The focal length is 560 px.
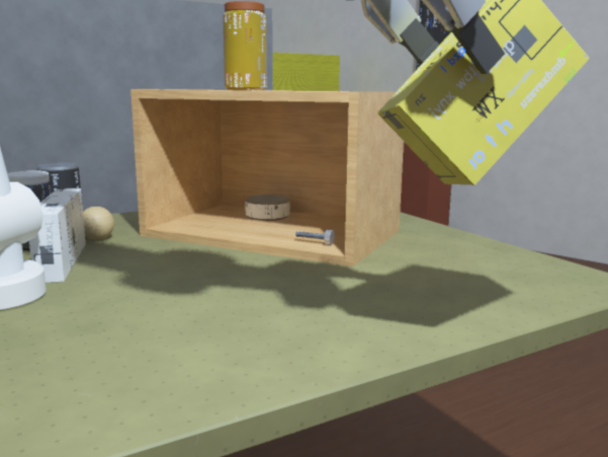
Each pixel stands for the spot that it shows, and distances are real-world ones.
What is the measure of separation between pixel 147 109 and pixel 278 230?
30.0 cm

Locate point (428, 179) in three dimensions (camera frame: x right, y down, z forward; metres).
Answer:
(0.469, -0.183, 2.119)

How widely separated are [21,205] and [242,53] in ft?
1.545

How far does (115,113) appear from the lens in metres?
1.452

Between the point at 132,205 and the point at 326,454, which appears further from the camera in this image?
the point at 132,205

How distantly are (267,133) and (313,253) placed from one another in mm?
354

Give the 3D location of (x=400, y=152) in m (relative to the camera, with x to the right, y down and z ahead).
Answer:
(0.168, -0.133, 0.982)

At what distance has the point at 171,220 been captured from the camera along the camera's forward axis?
3.402 feet

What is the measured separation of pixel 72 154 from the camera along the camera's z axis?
55.93 inches

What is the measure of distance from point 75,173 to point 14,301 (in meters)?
0.354

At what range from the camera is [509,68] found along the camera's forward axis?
0.493 meters

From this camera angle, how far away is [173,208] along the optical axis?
1038 mm

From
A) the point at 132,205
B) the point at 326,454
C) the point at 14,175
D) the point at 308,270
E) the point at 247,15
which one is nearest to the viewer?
the point at 308,270

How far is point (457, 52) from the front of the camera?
484 mm

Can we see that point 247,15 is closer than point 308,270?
No

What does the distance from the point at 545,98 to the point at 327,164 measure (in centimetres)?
58.9

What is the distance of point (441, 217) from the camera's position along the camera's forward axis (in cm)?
219.1

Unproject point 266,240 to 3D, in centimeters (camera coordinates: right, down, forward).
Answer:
(-6.0, 2.0, 90.7)

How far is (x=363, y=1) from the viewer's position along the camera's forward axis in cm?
52.7

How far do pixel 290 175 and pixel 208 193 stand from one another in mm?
172

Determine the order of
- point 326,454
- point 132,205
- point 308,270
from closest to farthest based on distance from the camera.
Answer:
point 308,270, point 326,454, point 132,205

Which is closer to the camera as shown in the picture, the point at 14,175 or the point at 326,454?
the point at 14,175

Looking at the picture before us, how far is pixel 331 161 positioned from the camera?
1.061 meters
